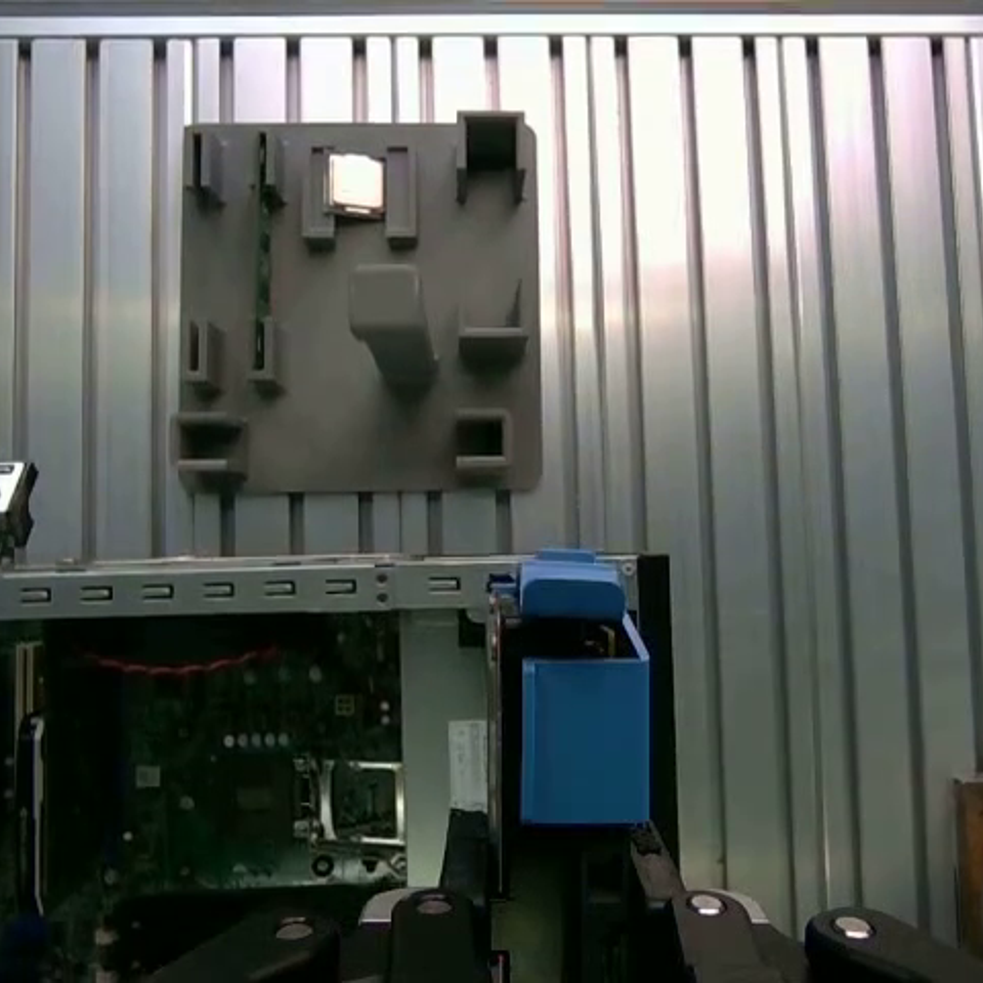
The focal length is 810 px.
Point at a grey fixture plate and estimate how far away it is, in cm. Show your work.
Position in the image: (289, 404)
Edges: (352, 125), (357, 490)
Size in the image = sqrt((357 - 352)^2 + (490 - 125)^2) = 365 px
Real size: about 21.3 cm
Distance = focal length * real size / size in the image = 810 * 21.3 / 365 = 47.3 cm
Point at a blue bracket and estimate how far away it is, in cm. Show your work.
Position in the image: (584, 768)
Edges: (524, 688), (648, 687)
Size in the image = sqrt((648 - 524)^2 + (688 - 687)^2) = 124 px
Real size: about 2.0 cm
Distance = focal length * real size / size in the image = 810 * 2.0 / 124 = 13.1 cm
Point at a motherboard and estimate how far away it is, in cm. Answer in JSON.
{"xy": [193, 768], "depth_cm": 43.7}
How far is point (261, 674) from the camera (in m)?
0.440
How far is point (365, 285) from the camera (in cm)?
32.7
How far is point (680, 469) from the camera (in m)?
0.472
